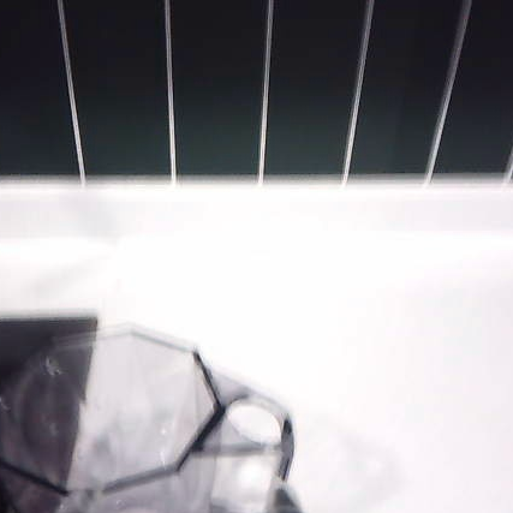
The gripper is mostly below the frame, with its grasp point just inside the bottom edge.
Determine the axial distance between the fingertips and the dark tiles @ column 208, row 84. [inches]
Still 16 in.
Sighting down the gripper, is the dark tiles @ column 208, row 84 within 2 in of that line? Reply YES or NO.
YES.
